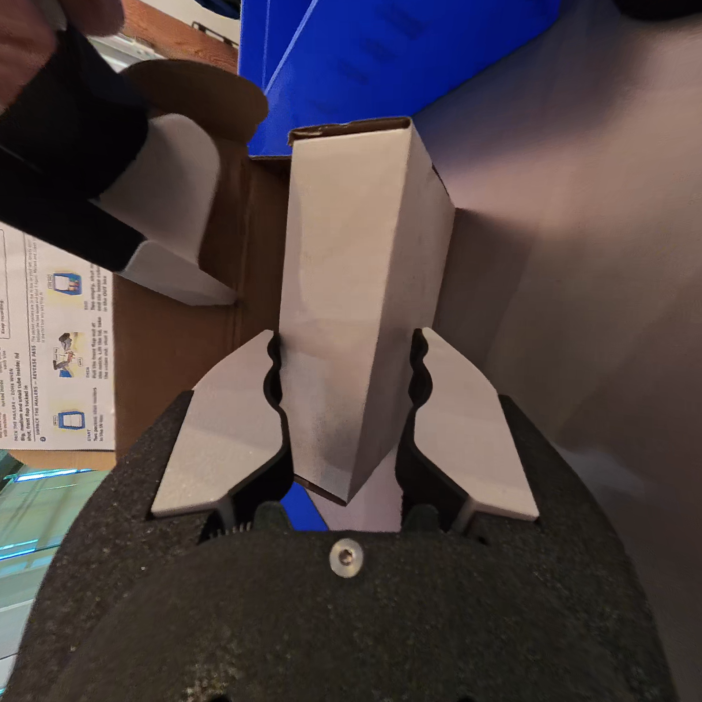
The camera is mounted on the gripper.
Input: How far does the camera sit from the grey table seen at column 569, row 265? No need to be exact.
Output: 5 inches
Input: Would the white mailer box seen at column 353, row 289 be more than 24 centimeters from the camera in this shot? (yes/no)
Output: no
